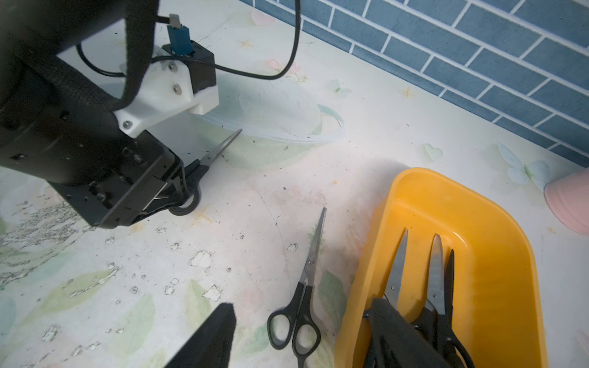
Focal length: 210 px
Can you measure the box seen at column 445, row 203 to the spot at column 447, row 302 (inches)? Leave out the unit.
4.4
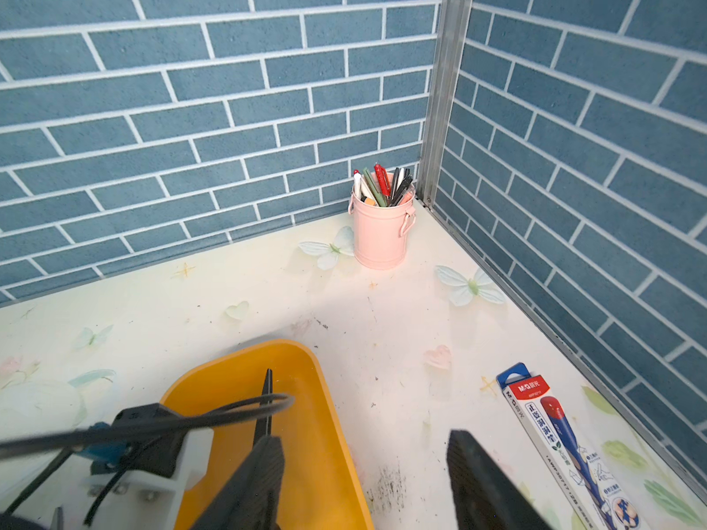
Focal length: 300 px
Can you measure the box seen at column 319, row 441 to the spot at column 439, row 217 (inches)? Leave out the unit.
19.4
